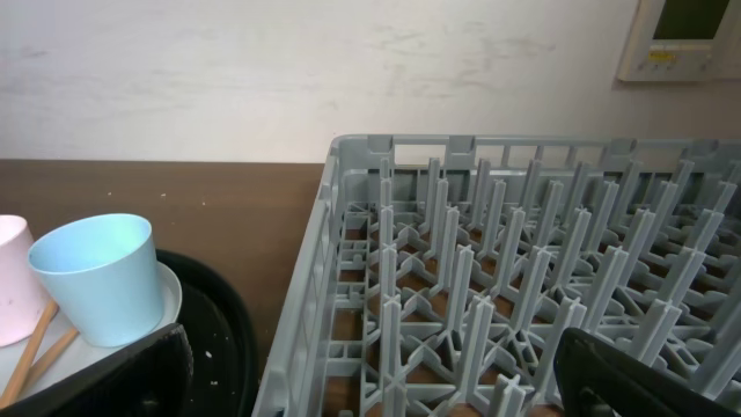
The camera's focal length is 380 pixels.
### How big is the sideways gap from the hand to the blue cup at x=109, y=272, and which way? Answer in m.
Roughly 0.175 meters left.

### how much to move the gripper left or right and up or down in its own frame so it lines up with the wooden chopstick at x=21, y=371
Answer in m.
Move 0.229 meters left and 0.129 meters down.

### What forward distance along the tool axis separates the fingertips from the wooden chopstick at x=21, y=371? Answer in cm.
Looks like 10.6 centimeters.

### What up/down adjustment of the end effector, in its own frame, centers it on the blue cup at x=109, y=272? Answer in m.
The gripper should go 0.073 meters down.

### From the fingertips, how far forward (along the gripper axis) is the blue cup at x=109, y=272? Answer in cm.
13.7 centimeters ahead.

